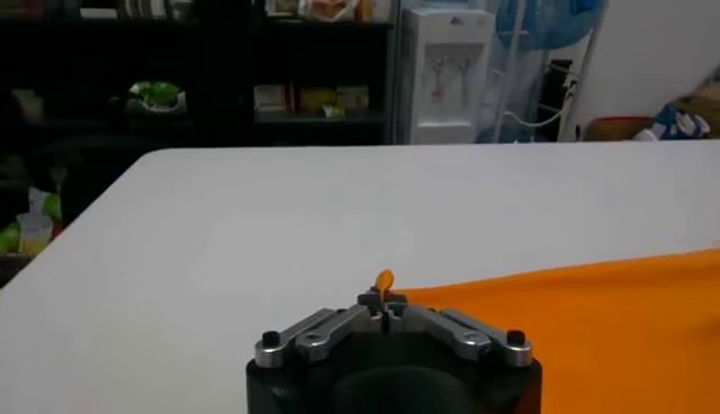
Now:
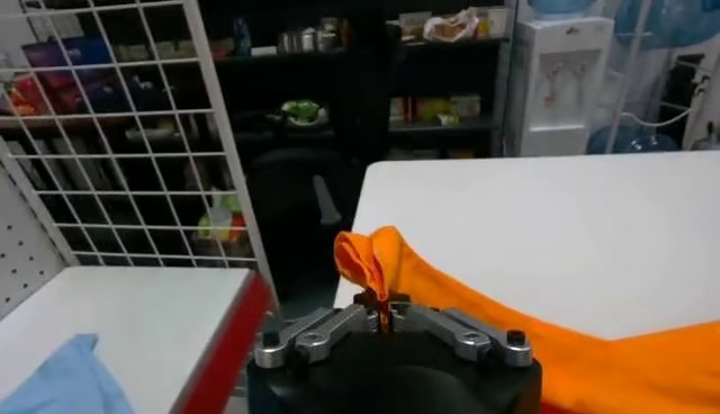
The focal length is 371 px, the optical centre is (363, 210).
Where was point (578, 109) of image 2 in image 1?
[464, 106]
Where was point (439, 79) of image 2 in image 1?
[324, 66]
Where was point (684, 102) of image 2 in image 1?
[557, 106]
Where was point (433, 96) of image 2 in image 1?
[319, 85]
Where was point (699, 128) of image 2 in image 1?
[569, 131]
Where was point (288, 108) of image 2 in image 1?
[138, 90]
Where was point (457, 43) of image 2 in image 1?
[337, 23]
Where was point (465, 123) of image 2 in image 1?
[351, 115]
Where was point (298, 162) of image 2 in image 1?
[110, 153]
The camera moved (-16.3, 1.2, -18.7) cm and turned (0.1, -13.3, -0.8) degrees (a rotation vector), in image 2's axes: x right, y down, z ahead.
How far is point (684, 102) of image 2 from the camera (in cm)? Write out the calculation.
In image 1: (557, 106)
Lens distortion: small
With the camera's turn undone = (557, 106) rotated by (-0.1, 13.3, 0.8) degrees = (686, 93)
Disparity in y = 93 − 102 = -9 px, too small to triangulate
Depth by eye ≈ 166.0 cm
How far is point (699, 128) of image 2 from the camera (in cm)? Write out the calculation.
In image 1: (569, 131)
Lens distortion: small
With the camera's turn undone = (569, 131) rotated by (-0.1, 13.3, 0.8) degrees = (702, 121)
Disparity in y = 121 − 128 = -7 px, too small to triangulate
Depth by eye ≈ 182.1 cm
